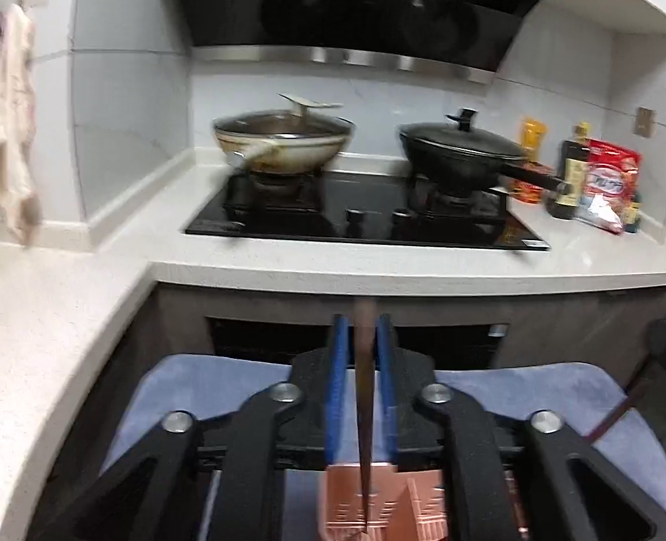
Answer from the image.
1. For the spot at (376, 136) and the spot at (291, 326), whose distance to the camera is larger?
the spot at (376, 136)
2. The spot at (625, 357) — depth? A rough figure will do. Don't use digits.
seventy-six centimetres
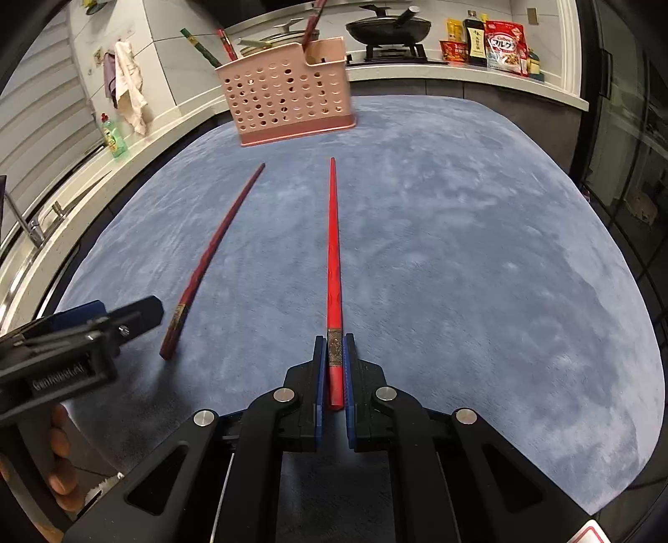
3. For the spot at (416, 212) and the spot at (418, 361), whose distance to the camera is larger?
the spot at (416, 212)
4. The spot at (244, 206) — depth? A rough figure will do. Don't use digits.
twenty-three centimetres
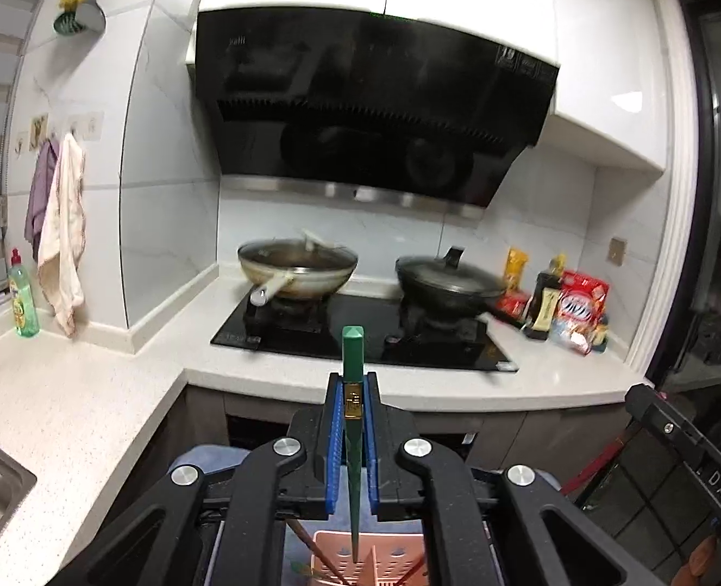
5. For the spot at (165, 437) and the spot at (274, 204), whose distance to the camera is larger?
the spot at (274, 204)
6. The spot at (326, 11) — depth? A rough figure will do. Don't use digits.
fifty-four centimetres
